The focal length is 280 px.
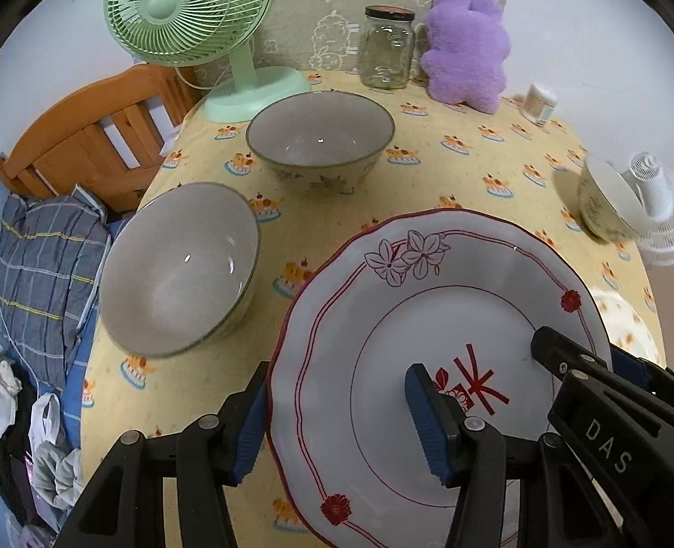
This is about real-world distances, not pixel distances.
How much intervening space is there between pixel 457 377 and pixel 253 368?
0.464 ft

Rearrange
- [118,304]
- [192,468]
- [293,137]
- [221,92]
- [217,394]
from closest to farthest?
[192,468]
[118,304]
[217,394]
[293,137]
[221,92]

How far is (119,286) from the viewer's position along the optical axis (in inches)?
6.25

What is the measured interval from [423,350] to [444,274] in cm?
3.9

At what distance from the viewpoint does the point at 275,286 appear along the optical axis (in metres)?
0.222

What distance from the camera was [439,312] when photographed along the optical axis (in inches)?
5.22

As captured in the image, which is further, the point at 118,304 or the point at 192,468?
the point at 118,304

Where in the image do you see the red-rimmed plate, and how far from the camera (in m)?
(435,359), 0.124 m

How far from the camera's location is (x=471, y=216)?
0.432 feet

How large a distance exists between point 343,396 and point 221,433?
5.7cm

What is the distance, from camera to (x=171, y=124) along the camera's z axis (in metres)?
0.481

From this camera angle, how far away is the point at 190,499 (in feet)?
0.133

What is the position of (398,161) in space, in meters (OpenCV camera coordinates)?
(0.066, -0.124, 0.288)

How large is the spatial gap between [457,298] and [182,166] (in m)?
0.335

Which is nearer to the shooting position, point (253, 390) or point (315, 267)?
point (253, 390)

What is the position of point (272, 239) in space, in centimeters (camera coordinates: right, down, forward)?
(-5.6, -3.1, 24.3)

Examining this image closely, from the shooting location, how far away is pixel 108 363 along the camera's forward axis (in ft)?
0.615

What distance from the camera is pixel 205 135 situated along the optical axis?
1.062ft
